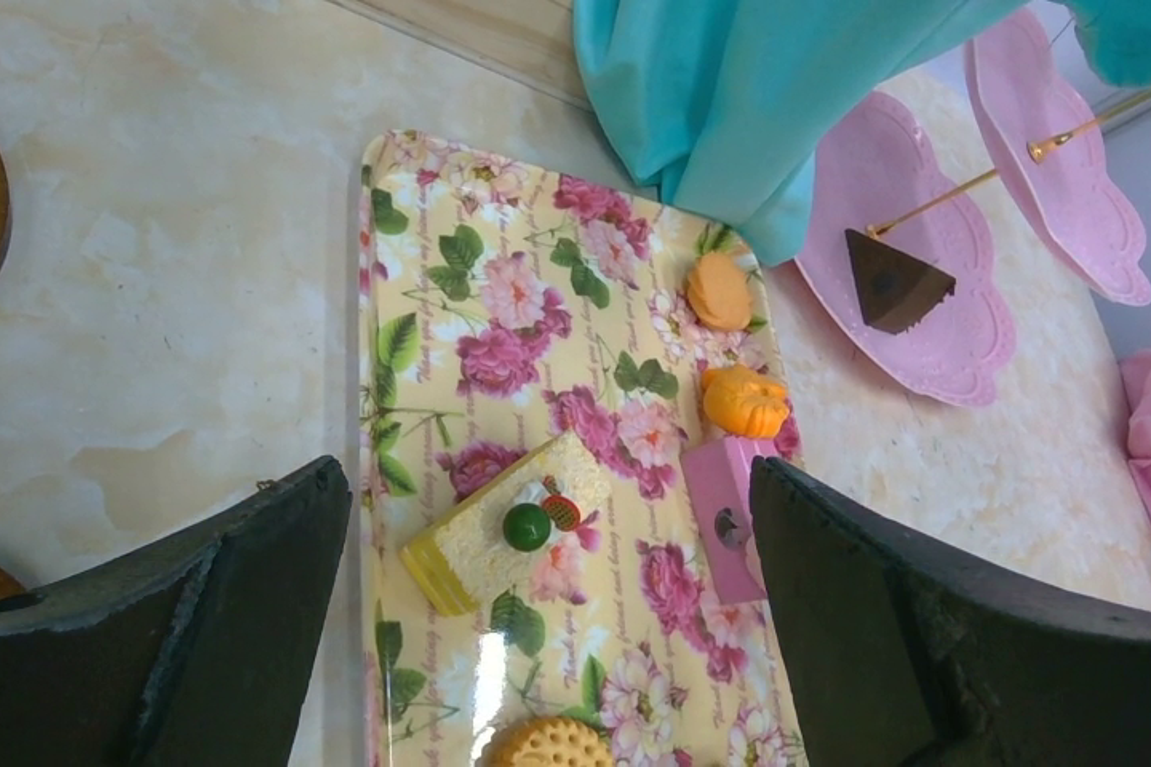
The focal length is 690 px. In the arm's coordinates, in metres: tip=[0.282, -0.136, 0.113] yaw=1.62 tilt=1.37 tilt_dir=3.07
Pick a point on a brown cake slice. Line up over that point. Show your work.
Brown cake slice: pixel (905, 286)
Where the gripper would land: (422, 542)
Error right in the picture ≈ 0.286 m
Error up in the picture ≈ 0.187 m
Picture right, in the arm's axes = (cos(yaw), sin(yaw)) = (cos(1.62), sin(1.62)) = (-0.049, 0.999)
Picture up, in the arm's axes = (-sin(yaw), cos(yaw)) = (-0.999, -0.049)
Move = error right × picture right + error up × picture up = 0.286 × (-0.049, 0.999) + 0.187 × (-0.999, -0.049) = (-0.201, 0.277) m
Goal = tip + move = (0.282, -0.136) + (-0.201, 0.277) = (0.081, 0.141) m
Distance to move = √((-0.201)² + 0.277²) = 0.342 m
Lined up already (within 0.02 m)? 0.342 ≥ 0.02, so no
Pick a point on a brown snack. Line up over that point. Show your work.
Brown snack: pixel (716, 280)
Where the gripper would land: (422, 542)
Error right in the picture ≈ 0.140 m
Error up in the picture ≈ 0.146 m
Picture right, in the arm's axes = (cos(yaw), sin(yaw)) = (cos(1.62), sin(1.62)) = (-0.049, 0.999)
Picture up, in the arm's axes = (-sin(yaw), cos(yaw)) = (-0.999, -0.049)
Move = error right × picture right + error up × picture up = 0.140 × (-0.049, 0.999) + 0.146 × (-0.999, -0.049) = (-0.153, 0.133) m
Goal = tip + move = (0.282, -0.136) + (-0.153, 0.133) = (0.129, -0.003) m
Distance to move = √((-0.153)² + 0.133²) = 0.203 m
Lined up already (within 0.02 m)? 0.203 ≥ 0.02, so no
